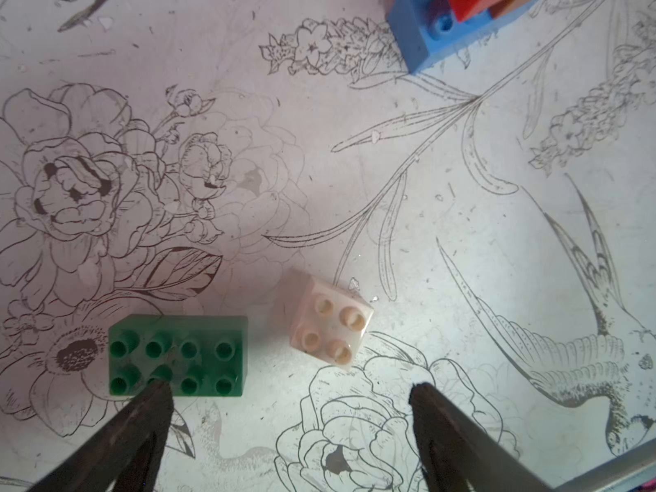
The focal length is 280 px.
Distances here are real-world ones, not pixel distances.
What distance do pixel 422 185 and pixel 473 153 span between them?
3.2 centimetres

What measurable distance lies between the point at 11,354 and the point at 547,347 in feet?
0.975

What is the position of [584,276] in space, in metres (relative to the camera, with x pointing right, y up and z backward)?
(0.143, -0.016, -0.175)

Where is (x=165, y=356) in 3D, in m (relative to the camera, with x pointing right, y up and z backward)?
(-0.077, -0.049, -0.122)

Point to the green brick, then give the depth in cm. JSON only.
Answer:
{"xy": [176, 356], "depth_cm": 12.3}

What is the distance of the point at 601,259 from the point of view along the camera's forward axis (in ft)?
0.576

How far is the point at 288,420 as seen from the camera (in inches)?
6.10

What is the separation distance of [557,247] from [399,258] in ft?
0.294

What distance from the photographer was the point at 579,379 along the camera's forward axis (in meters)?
0.179

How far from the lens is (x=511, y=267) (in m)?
0.168

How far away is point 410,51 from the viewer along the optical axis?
0.144m

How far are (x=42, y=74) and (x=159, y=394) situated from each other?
0.161 m

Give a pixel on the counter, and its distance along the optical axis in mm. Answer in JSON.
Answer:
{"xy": [466, 255], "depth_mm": 163}

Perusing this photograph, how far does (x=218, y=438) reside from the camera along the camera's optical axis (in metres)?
0.150

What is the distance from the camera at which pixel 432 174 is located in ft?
0.515

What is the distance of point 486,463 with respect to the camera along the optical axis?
0.066 m

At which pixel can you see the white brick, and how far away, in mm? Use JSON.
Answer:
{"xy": [329, 324], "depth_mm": 134}

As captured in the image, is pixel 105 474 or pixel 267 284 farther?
pixel 267 284

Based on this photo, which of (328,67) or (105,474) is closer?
(105,474)

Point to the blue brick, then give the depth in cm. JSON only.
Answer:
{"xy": [424, 38], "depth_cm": 13.3}
